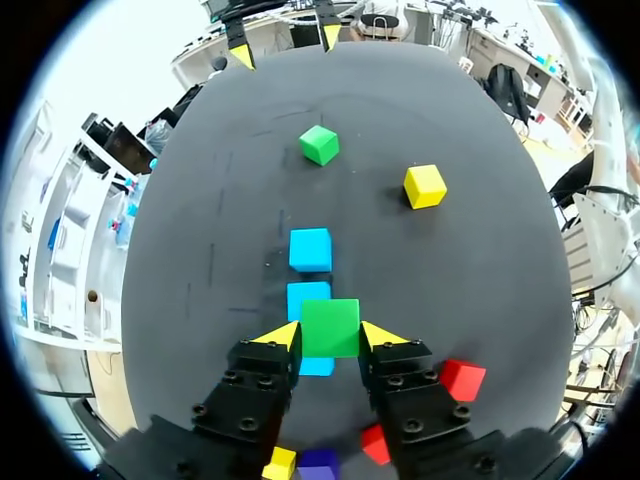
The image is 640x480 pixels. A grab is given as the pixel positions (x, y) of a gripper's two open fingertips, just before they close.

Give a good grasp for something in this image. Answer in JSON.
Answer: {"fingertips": [[389, 196], [449, 187]]}

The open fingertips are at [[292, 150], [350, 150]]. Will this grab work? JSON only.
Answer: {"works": true}

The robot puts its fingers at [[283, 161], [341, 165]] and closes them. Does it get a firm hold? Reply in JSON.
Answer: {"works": false, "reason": "slips"}

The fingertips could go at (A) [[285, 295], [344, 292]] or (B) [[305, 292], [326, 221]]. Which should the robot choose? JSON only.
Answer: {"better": "B", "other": "misses"}

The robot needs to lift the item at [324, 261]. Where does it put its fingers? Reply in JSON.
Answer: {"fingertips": [[286, 256], [342, 253]]}

